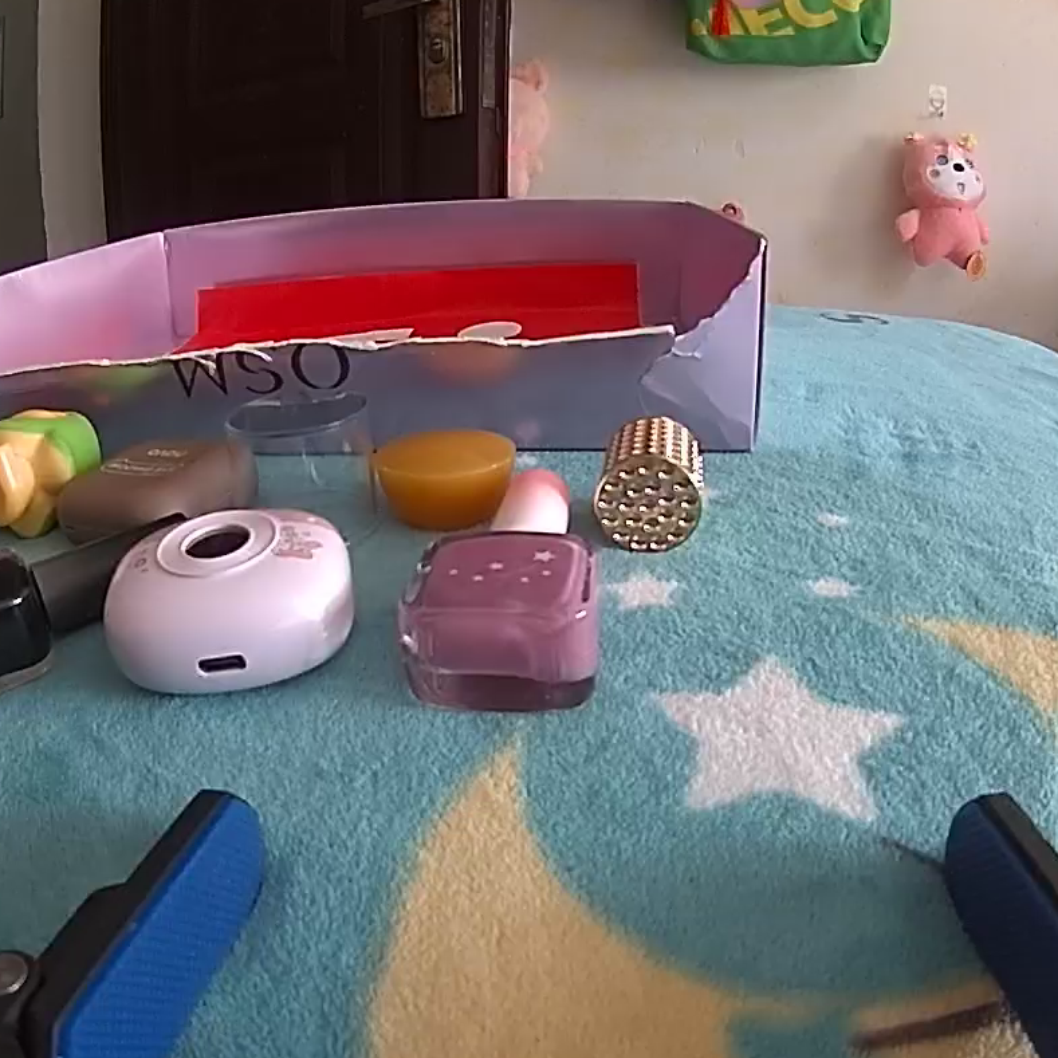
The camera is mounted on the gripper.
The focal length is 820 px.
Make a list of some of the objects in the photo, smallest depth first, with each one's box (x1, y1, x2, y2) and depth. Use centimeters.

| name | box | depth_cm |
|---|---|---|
| white oval plastic device | [105, 510, 354, 693] | 13.3 |
| purple nail polish bottle | [397, 531, 599, 712] | 13.7 |
| brown compact case | [58, 440, 257, 543] | 18.9 |
| gold studded cylinder | [593, 417, 705, 551] | 18.9 |
| orange round container | [373, 430, 515, 531] | 19.5 |
| pink plush toy | [896, 133, 988, 278] | 112.2 |
| pink plush toy | [507, 62, 551, 197] | 115.0 |

